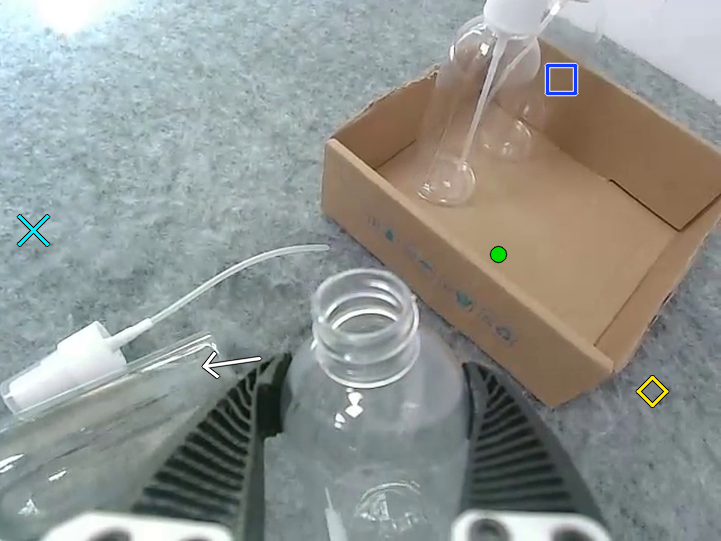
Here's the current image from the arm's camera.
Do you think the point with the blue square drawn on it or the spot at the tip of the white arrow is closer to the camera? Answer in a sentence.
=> The spot at the tip of the white arrow is closer.
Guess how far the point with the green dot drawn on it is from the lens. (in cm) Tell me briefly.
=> Maybe 28.5 cm.
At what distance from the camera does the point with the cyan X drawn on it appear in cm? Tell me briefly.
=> Maybe 25.1 cm.
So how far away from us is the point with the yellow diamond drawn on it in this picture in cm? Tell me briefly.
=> Maybe 26.0 cm.
